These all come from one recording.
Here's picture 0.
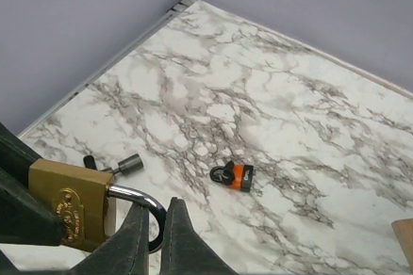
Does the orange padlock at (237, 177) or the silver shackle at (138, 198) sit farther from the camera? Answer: The orange padlock
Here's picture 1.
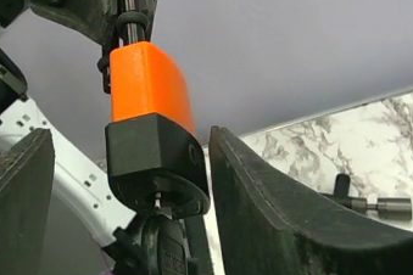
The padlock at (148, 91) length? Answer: 4.7 cm
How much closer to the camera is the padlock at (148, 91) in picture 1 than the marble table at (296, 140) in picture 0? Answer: 54.6 cm
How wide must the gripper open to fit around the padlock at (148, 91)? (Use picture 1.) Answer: 2.5 cm
